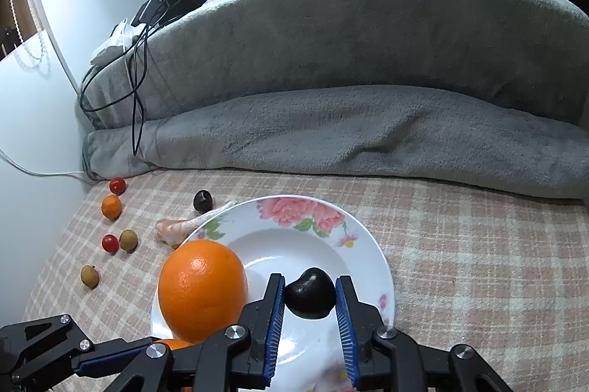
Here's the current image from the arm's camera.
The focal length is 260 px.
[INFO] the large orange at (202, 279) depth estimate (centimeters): 14.3
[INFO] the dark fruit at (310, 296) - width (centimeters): 2.3
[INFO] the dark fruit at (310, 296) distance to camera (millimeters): 110
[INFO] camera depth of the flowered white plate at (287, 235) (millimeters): 208
